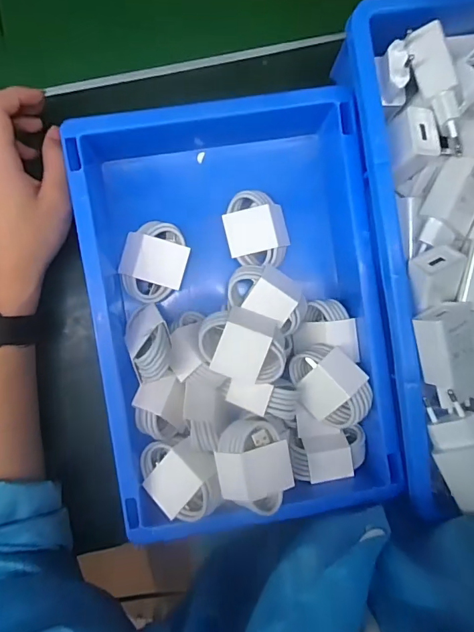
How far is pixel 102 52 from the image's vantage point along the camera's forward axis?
466mm

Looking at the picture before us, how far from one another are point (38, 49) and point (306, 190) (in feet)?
0.99

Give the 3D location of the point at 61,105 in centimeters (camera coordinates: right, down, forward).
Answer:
(-14.6, -17.5, 36.6)

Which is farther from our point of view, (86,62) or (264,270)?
(86,62)

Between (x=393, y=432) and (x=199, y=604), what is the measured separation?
0.607 ft

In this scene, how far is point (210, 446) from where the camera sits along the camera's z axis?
0.32 metres

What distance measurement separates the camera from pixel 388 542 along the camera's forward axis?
10.32 inches

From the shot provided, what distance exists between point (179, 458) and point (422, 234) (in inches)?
9.42

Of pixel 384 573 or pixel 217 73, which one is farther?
pixel 217 73

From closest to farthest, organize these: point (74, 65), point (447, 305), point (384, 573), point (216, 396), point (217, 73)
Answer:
1. point (384, 573)
2. point (447, 305)
3. point (216, 396)
4. point (217, 73)
5. point (74, 65)

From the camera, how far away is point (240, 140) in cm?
36.4

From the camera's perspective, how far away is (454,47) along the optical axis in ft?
1.03

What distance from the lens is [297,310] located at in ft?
1.13

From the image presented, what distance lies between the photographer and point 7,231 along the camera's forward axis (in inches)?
12.56

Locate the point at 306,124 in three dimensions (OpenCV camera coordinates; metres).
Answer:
(0.056, -0.155, 0.354)

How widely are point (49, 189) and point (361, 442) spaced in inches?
12.33

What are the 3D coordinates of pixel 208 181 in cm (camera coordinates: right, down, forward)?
(-2.4, -11.4, 37.4)

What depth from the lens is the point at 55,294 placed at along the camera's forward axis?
0.38 m

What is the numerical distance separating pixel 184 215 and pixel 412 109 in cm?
19.1

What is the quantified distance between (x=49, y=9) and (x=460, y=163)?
401 millimetres

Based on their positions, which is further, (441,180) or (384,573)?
(441,180)

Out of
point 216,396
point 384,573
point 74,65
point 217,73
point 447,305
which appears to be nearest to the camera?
point 384,573

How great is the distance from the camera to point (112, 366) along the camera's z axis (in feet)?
1.04
